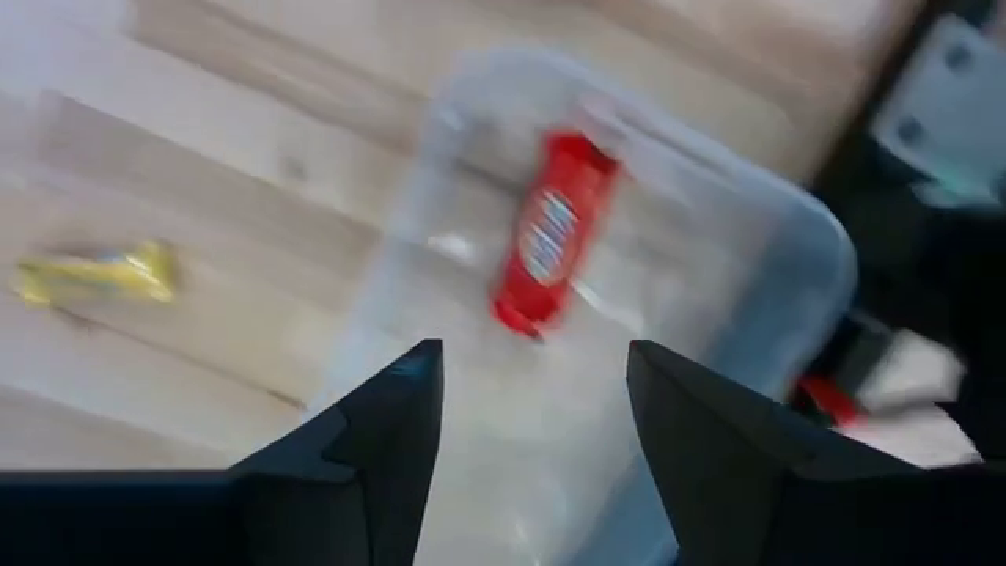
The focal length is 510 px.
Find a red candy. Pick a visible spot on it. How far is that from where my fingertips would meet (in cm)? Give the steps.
Where the fingertips would meet: at (551, 372), depth ≈ 10.9 cm
Red candy: at (549, 228), depth ≈ 20.6 cm
Forward = object depth - fingertip depth = 20.6 - 10.9 = 9.7 cm
Right of the fingertips ≈ 0.9 cm
Down from the fingertips ≈ -4.1 cm
Distance = sqrt(forward^2 + right^2 + down^2) = sqrt(9.7^2 + 0.9^2 + (-4.1)^2) = 10.6 cm
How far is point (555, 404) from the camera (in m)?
0.252
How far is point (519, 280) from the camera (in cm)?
21.5
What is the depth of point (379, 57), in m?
0.203
